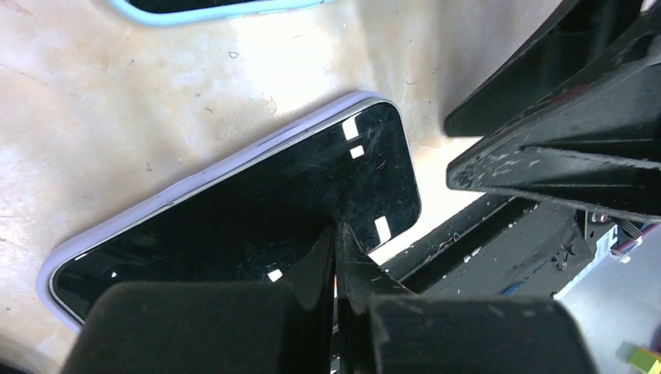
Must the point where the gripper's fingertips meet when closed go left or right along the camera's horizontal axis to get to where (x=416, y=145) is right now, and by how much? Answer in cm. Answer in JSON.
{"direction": "right", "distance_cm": 4.4}

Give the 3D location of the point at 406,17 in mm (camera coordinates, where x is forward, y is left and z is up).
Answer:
(157, -33, 80)

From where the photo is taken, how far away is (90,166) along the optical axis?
0.378 feet

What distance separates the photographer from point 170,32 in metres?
0.12

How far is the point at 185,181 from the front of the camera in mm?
124

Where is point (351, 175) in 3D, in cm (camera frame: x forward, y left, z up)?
(14.9, -0.7, 0.5)

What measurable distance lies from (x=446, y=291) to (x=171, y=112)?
20.5 centimetres

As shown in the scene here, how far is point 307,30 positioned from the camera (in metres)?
0.14

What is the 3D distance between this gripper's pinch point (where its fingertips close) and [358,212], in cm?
1.5

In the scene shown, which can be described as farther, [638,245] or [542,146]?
[638,245]

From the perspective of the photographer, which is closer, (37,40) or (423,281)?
(37,40)

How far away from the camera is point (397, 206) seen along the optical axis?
0.17 metres

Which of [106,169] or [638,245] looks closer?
[106,169]

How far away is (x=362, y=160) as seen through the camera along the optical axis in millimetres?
149

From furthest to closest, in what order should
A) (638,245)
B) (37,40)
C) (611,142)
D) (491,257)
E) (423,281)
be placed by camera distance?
1. (638,245)
2. (491,257)
3. (423,281)
4. (611,142)
5. (37,40)

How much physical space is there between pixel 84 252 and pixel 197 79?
0.07 m

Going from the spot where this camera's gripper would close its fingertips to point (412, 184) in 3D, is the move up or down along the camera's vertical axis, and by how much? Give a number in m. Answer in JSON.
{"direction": "up", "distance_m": 0.021}

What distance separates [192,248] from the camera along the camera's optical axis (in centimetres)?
12.8

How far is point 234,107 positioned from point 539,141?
4.76 inches

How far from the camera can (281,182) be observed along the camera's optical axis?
13.5cm

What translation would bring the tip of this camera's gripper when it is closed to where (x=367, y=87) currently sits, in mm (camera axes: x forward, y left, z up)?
(9, -15, 66)

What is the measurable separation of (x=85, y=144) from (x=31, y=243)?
3.9 centimetres

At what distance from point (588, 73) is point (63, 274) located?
0.19 m

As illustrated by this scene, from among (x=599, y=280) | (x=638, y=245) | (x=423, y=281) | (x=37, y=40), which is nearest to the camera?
(x=37, y=40)

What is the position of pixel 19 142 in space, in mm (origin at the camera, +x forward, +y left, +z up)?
(105, 99, 14)

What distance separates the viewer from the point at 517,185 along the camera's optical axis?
14.7 cm

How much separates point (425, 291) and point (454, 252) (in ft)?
0.11
